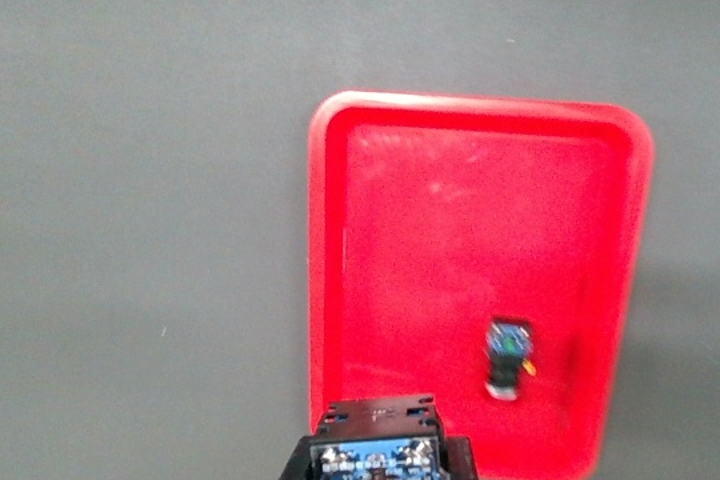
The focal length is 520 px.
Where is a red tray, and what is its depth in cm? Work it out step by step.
Pixel: (463, 212)
Edge pixels: (310, 279), (627, 298)
Span in the image = √((627 − 310)² + (298 − 279)²) = 318 px
True span ≈ 26.7 cm
Depth = focal length × true span / span in the image = 520 × 26.7 / 318 = 43.7 cm
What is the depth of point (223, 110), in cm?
44.0
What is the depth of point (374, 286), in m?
0.469
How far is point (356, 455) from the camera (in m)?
0.134
